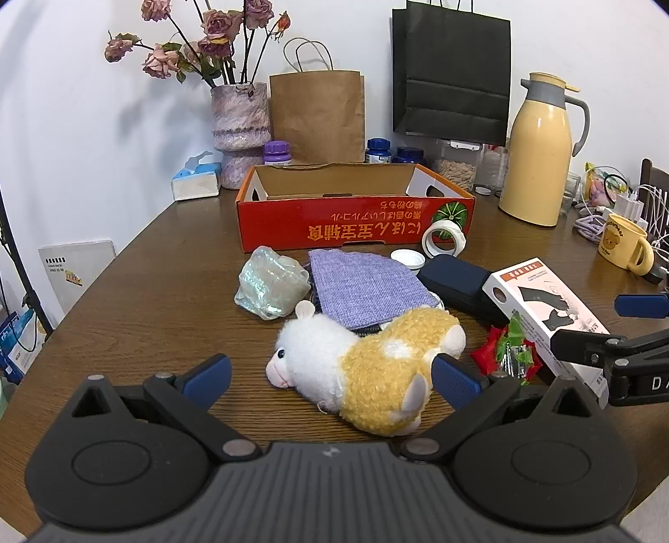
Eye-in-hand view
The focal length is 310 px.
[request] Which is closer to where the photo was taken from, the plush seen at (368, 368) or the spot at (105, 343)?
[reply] plush seen at (368, 368)
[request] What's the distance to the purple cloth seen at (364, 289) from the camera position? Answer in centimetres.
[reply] 28.5
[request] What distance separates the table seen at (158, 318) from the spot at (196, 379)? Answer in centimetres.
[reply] 22.5
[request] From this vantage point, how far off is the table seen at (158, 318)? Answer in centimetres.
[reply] 28.5
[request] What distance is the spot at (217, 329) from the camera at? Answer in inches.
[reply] 10.8
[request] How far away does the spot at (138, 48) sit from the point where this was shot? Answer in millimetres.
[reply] 542
